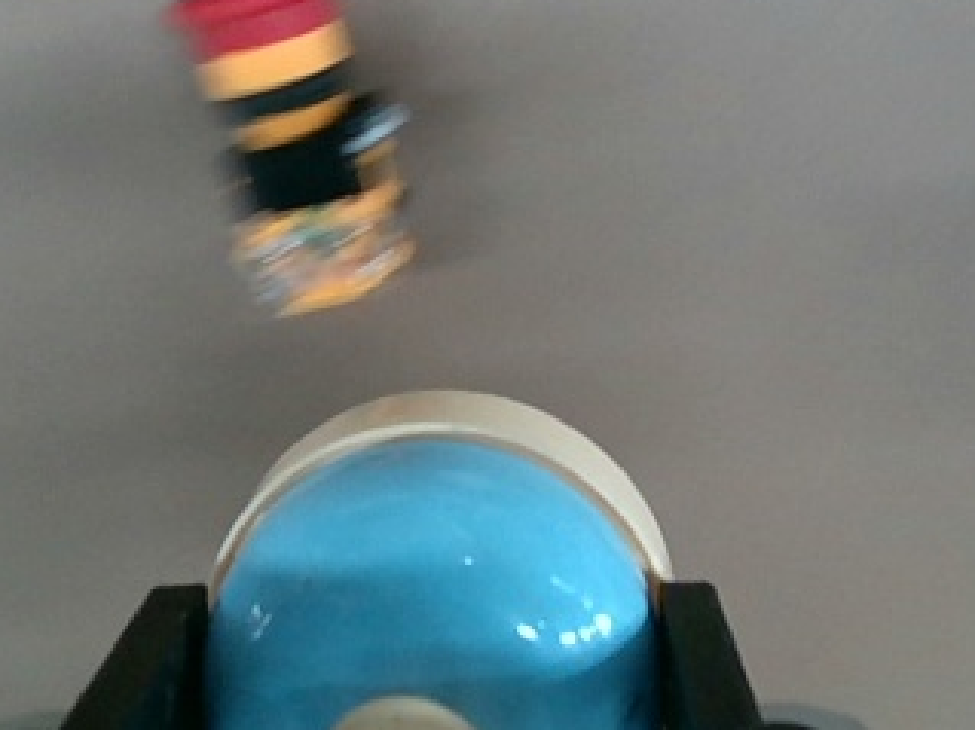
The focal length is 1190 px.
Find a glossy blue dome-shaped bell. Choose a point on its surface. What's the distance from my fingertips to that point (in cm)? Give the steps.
Where the fingertips would meet: at (430, 633), depth ≈ 16.4 cm
Glossy blue dome-shaped bell: at (429, 624), depth ≈ 13.0 cm
Ahead = object depth - fingertip depth = 13.0 - 16.4 = -3.4 cm
Right of the fingertips ≈ 0.2 cm
Down from the fingertips ≈ -1.3 cm
Distance = sqrt(ahead^2 + right^2 + down^2) = sqrt((-3.4)^2 + 0.2^2 + (-1.3)^2) = 3.6 cm
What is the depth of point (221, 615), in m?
0.14
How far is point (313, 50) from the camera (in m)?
0.26
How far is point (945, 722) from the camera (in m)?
0.33
